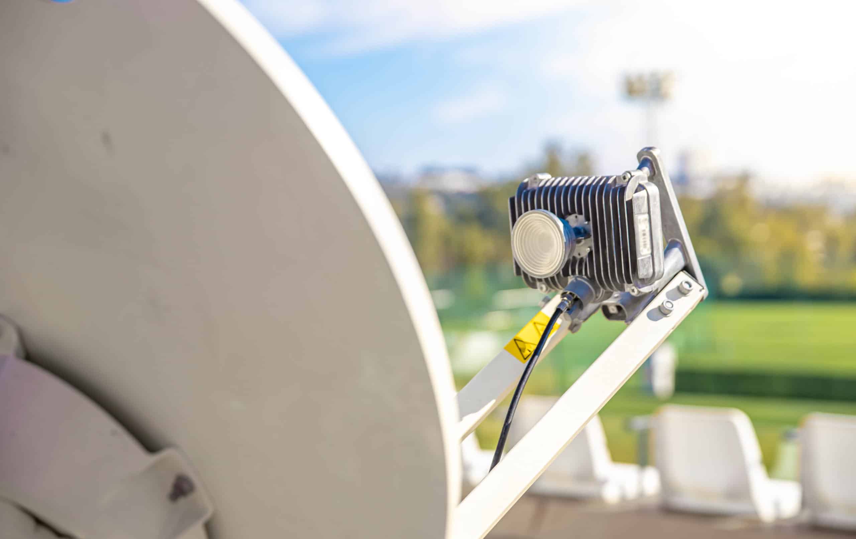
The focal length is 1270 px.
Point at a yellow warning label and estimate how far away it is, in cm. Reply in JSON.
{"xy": [529, 337], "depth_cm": 166.6}
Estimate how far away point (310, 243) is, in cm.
129.8
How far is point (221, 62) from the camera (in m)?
1.289
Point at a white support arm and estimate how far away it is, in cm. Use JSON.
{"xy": [500, 375], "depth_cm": 165.8}
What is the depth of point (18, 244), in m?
1.388
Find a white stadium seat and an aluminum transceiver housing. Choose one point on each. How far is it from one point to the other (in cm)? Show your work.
White stadium seat: pixel (584, 461), depth ≈ 332.3 cm
Aluminum transceiver housing: pixel (587, 232), depth ≈ 164.4 cm
Difference in the image plane ≈ 58.5 cm
Depth difference = 332.3 - 164.4 = 167.9 cm
Distance = sqrt(difference in the image plane^2 + depth difference^2) = sqrt(58.5^2 + 167.9^2) = 177.8 cm
